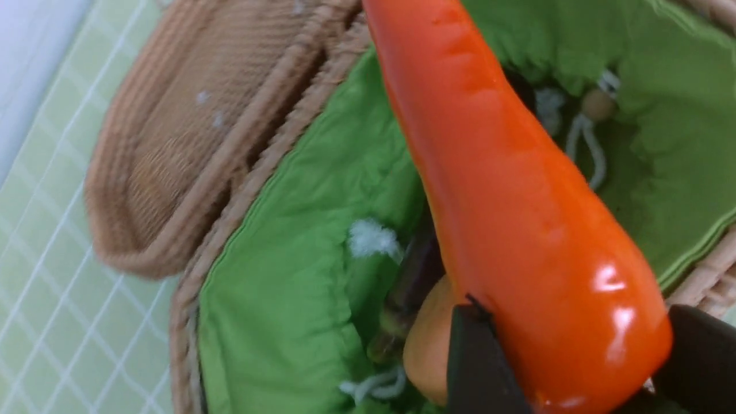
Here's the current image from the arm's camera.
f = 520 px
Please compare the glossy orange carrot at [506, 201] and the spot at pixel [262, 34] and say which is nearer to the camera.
The glossy orange carrot at [506, 201].
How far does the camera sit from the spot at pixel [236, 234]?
~219 mm.
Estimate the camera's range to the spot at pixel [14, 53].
~406 mm.
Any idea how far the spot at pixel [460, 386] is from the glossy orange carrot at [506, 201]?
~38 mm.
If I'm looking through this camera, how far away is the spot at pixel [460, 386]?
~82 mm.
